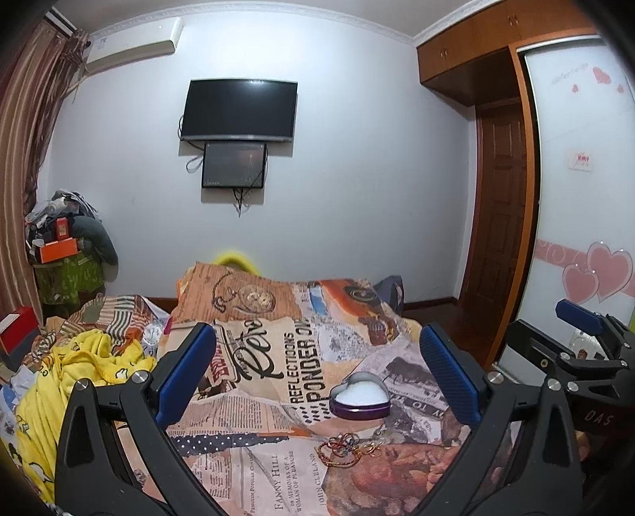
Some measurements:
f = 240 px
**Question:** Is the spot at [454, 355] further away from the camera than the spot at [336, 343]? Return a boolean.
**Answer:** false

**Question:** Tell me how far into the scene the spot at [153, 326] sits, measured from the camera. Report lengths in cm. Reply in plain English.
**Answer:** 66.4 cm.

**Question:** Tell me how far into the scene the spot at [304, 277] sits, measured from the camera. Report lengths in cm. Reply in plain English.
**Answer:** Looks like 173.2 cm.

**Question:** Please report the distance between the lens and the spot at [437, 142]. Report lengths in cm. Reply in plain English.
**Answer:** The depth is 176.7 cm.

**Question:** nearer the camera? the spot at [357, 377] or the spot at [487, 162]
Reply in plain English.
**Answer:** The spot at [357, 377], by the look of it.

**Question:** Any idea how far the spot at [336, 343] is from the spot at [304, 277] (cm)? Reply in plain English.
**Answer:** roughly 118.9 cm

